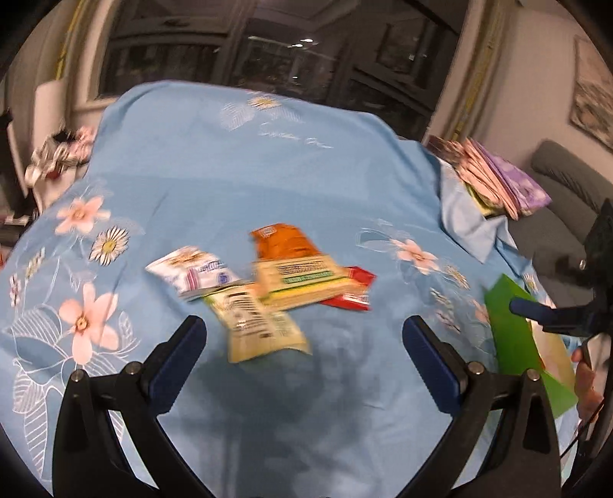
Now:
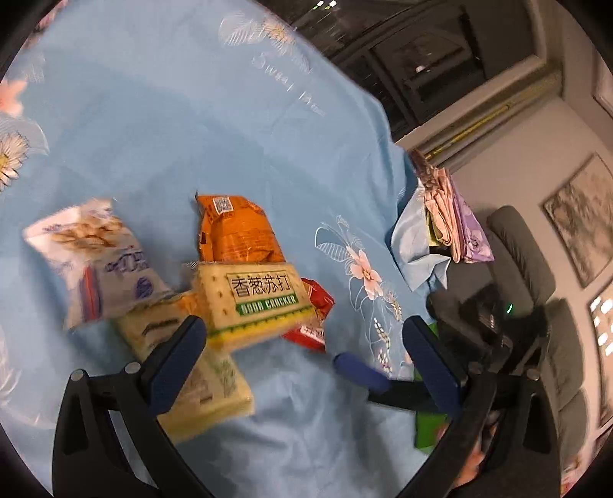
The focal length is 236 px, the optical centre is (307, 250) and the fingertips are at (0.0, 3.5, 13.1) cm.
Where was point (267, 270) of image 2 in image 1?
[306, 259]
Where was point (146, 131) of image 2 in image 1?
[204, 207]
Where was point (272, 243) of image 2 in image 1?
[307, 244]
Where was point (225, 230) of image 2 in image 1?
[271, 244]
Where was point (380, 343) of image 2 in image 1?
[439, 306]
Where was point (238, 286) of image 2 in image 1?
[282, 269]
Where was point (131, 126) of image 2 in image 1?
[192, 207]
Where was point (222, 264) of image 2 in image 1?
[269, 260]
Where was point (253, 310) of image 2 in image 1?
[295, 281]
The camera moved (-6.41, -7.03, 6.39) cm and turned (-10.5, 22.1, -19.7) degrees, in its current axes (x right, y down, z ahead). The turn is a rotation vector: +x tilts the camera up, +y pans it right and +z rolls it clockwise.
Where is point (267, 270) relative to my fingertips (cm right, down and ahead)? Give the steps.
Match in image 1: (306, 259)
Lens distortion: small
With the camera's turn undone = (306, 259) rotated by (10.5, -22.1, 19.7) degrees = (216, 197)
Parallax in y = 197 − 270 = -73 px
Pixels from centre = 197 − 250 = -53 px
Depth = (focal length × move down − pixels from centre × move ahead) / parallax = (236 × (-7.03) − (-53) × 6.39) / (-73) = (-1659.08 − (-338.67)) / (-73) = -1320.41 / (-73) = 18.1 cm
Right of the camera = (x − centre x) × depth / focal length = (267 − 307) × 18.1 / 236 = -3.1 cm
Down from the camera = (y − centre y) × depth / focal length = (270 − 250) × 18.1 / 236 = 1.5 cm
Offset = (right, down, depth) − fingertips = (-3.1, 1.5, 18.1) − (0.0, 3.5, 13.1) = (-3.1, -2.0, 5.0) cm
Is that point where the fingertips would close? no
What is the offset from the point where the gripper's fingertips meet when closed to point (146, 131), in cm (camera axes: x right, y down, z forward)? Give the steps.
Match in image 1: (204, 207)
Lens distortion: too large to triangulate
Estimated depth ≈ 17.6 cm
Right of the camera ≈ -16.3 cm
Down from the camera ≈ -12.1 cm
Offset = (right, down, depth) − fingertips = (-16.3, -12.1, 17.6) − (0.0, 3.5, 13.1) = (-16.3, -15.6, 4.5) cm
Is that point where the fingertips would close? no
